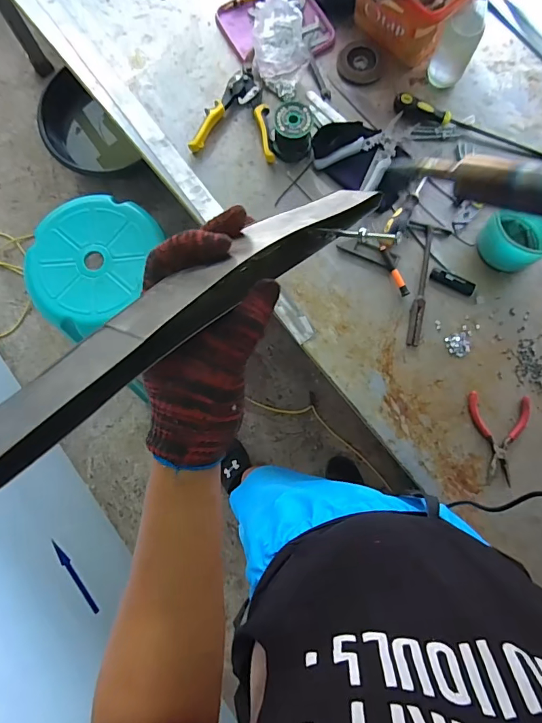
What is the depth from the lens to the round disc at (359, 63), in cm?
83.9
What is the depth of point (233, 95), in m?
0.798
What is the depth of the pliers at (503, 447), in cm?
71.1
